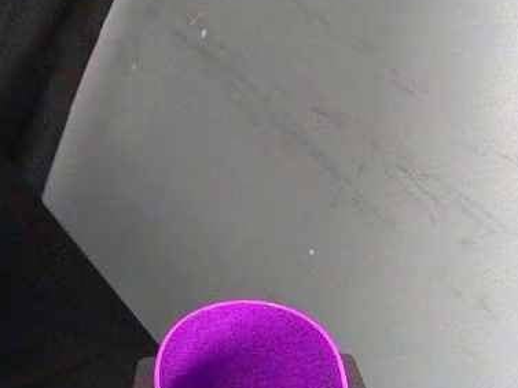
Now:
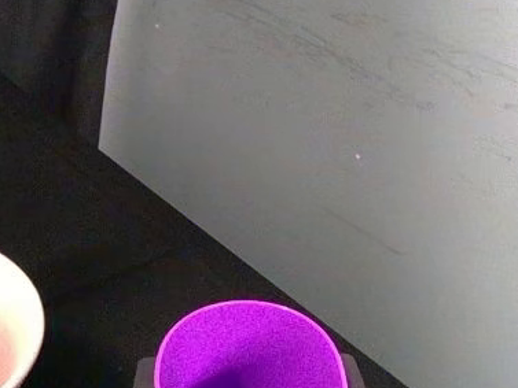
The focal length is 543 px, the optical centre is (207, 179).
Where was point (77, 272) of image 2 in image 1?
[3, 375]
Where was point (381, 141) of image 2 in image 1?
[337, 243]
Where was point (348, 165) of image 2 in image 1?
[300, 258]
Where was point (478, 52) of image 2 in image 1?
[449, 183]
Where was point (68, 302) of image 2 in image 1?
out of view
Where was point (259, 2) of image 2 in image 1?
[243, 73]
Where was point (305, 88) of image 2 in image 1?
[273, 171]
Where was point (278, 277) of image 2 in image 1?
hidden
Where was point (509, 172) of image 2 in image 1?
[455, 305]
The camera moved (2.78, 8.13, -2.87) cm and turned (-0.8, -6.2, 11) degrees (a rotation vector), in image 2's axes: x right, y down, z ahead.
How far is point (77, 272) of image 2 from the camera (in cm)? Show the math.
Same point in image 1: (3, 375)
Lens distortion: small
With the camera's turn undone = (3, 375) rotated by (0.8, 6.2, -11) degrees = (107, 389)
Disparity in y = 389 − 272 = 117 px
Pixels from centre = 389 − 179 = 210 px
Depth = (focal length × move down − pixels from centre × move ahead) / disparity = (543 × 8.13 − 210 × (-2.87)) / 117 = (4414.59 − (-602.7)) / 117 = 5017.29 / 117 = 42.9 cm
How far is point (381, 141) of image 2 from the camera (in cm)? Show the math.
Same point in image 1: (337, 243)
Lens distortion: small
With the camera's turn undone = (337, 243) rotated by (0.8, 6.2, -11) degrees = (410, 205)
Disparity in y = 205 − 141 = 64 px
Pixels from centre = 205 − 179 = 26 px
Depth = (focal length × move down − pixels from centre × move ahead) / disparity = (543 × 8.13 − 26 × (-2.87)) / 64 = (4414.59 − (-74.62)) / 64 = 4489.21 / 64 = 70.1 cm
